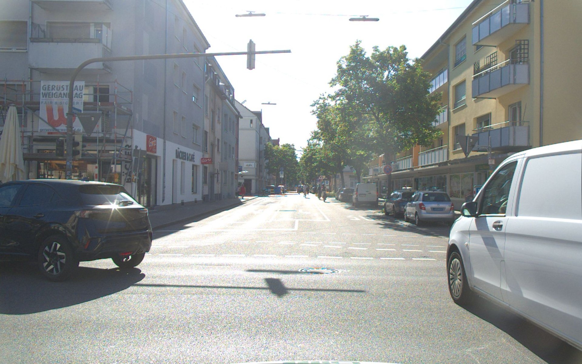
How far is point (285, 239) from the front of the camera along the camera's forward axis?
14.7 meters

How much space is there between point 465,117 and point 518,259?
95.3 feet

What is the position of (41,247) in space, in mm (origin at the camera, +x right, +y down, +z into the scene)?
(-3807, 985, 7334)

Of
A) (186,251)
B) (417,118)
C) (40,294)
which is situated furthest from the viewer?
(417,118)

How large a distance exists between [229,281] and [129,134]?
16664mm

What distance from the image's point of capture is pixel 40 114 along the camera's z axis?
65.8ft

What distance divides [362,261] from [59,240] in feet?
18.5

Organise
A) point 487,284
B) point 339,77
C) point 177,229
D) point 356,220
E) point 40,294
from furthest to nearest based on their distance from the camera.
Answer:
1. point 339,77
2. point 356,220
3. point 177,229
4. point 40,294
5. point 487,284

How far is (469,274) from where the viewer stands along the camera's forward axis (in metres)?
6.13

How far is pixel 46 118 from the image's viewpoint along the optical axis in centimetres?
2017

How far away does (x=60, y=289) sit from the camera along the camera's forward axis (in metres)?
6.98

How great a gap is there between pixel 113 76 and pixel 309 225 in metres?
11.3

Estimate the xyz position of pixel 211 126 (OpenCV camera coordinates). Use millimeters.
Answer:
(-7640, -4518, 44485)

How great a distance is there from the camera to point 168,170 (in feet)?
93.6

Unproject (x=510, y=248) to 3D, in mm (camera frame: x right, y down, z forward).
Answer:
(2134, 660, 4852)

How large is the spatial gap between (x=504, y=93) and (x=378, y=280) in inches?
838

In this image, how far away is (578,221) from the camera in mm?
3824

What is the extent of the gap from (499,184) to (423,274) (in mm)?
3486

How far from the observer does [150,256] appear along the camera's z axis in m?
8.65

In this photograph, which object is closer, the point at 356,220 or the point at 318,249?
the point at 318,249

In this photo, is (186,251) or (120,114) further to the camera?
(120,114)

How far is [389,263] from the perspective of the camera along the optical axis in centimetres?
995

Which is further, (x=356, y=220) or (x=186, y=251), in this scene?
(x=356, y=220)
